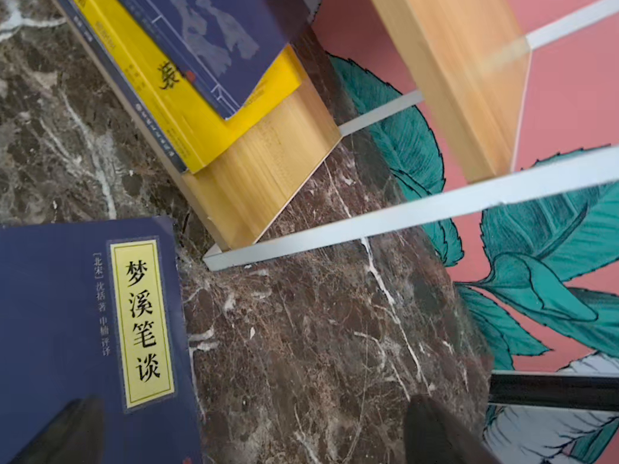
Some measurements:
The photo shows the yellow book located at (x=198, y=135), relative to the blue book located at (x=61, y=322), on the right.
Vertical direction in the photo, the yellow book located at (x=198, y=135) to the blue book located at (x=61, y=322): down.
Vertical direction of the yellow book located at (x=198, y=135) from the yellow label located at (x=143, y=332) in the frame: up
